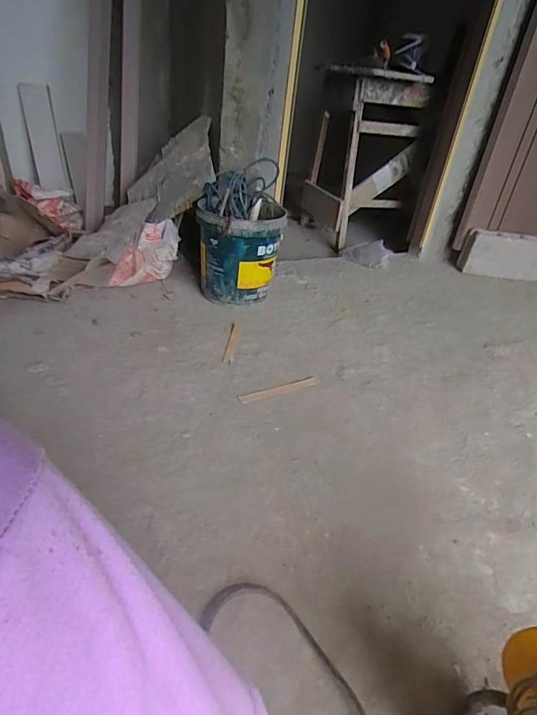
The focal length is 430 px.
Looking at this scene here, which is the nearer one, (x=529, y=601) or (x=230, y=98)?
(x=529, y=601)

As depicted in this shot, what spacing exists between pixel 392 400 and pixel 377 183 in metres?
1.721

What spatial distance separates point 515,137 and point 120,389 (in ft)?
7.667

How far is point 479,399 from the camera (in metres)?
1.243

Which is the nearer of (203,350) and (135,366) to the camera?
(135,366)

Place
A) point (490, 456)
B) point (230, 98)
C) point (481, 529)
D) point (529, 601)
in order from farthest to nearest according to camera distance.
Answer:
point (230, 98) → point (490, 456) → point (481, 529) → point (529, 601)

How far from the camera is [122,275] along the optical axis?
1.627 metres

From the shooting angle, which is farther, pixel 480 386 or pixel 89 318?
pixel 89 318

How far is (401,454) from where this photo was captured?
102.1cm

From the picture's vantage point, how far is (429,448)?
1.041 m

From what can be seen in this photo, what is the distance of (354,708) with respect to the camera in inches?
23.31

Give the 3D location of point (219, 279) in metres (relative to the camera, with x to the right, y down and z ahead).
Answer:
(-0.179, -0.284, 1.574)

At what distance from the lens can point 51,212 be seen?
6.009 feet

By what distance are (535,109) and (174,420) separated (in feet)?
7.769

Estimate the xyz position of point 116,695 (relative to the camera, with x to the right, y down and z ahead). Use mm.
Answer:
(-50, 111, 142)

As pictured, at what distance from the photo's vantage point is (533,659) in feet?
1.603

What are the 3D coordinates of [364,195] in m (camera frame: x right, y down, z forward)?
(0.554, -0.937, 2.485)

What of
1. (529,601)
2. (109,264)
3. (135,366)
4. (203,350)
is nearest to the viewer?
(529,601)

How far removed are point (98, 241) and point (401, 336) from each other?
1.195 meters

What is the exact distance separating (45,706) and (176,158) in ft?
6.426

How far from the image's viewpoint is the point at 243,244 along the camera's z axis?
146.2 cm

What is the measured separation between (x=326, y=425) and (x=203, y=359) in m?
0.427

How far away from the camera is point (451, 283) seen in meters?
2.095
